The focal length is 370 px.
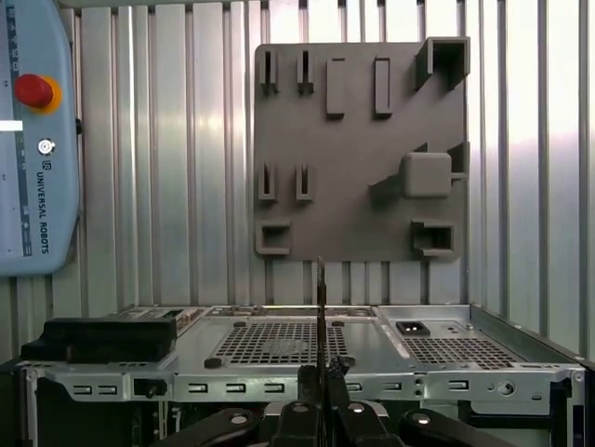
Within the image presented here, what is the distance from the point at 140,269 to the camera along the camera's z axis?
0.383 m

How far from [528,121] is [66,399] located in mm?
449

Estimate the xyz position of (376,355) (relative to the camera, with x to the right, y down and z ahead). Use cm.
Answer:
(5.2, 8.1, 23.5)

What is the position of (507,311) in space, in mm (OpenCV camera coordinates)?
(213, 84, 368)

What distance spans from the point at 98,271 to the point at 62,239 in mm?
50

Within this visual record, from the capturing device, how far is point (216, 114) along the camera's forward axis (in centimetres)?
37.7

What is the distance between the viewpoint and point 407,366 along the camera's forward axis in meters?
0.215

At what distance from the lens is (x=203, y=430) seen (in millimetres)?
97

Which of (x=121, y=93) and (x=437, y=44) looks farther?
(x=121, y=93)

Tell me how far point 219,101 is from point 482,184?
278 millimetres

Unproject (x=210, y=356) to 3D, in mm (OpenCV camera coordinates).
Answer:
(-56, 83, 239)

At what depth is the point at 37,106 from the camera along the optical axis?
339 mm

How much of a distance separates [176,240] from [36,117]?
176 mm

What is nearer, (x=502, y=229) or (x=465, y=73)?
(x=465, y=73)

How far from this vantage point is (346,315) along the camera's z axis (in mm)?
334

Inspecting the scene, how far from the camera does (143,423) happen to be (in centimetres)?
36.9

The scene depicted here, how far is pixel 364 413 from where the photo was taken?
0.351ft

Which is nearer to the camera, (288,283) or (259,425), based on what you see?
(259,425)

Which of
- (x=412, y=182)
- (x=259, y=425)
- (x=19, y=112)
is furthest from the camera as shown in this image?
(x=19, y=112)

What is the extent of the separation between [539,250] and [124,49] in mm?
471

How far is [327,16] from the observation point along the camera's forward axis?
1.218 ft

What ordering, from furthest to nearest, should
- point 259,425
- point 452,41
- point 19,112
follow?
1. point 19,112
2. point 452,41
3. point 259,425

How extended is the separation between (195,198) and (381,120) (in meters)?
0.203
